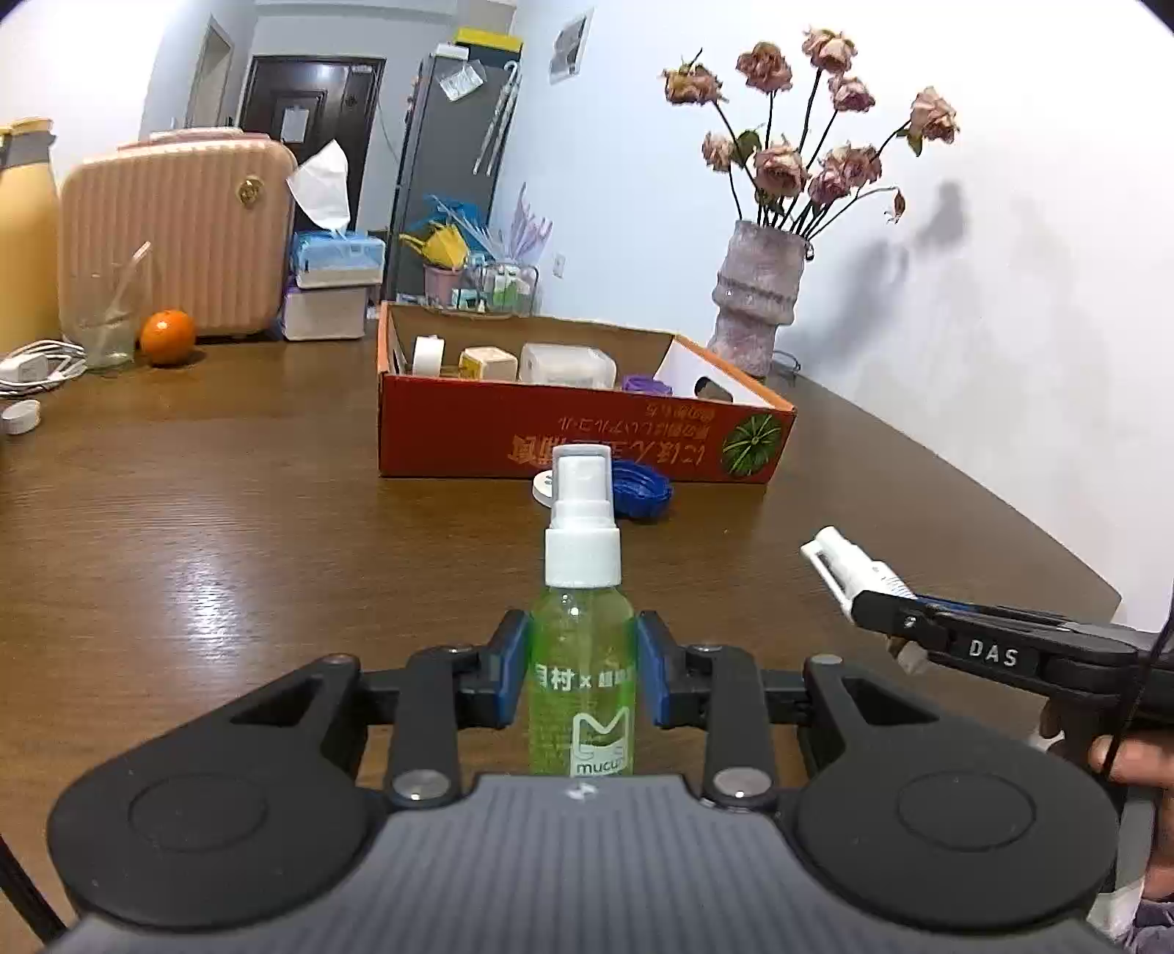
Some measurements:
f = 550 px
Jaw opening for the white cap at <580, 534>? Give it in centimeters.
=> 1.6
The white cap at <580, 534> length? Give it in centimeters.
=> 3.7
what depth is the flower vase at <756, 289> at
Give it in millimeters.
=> 755
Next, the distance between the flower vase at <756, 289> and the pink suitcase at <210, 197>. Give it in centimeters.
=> 73.7
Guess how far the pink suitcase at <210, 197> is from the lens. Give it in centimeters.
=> 42.0
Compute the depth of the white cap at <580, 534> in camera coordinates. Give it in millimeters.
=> 139
